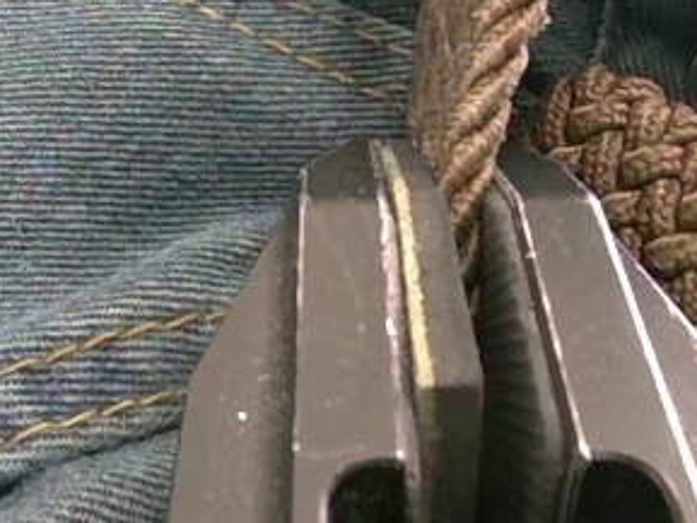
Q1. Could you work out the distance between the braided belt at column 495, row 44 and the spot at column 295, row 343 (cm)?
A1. About 2.9cm.

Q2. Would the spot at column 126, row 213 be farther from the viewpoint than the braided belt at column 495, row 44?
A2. Yes.

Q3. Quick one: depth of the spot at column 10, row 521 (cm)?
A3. About 8.4cm.

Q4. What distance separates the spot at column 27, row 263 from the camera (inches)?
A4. About 3.9in.

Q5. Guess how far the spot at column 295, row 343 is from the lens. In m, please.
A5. About 0.065m.

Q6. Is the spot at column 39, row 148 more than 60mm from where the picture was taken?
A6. Yes.

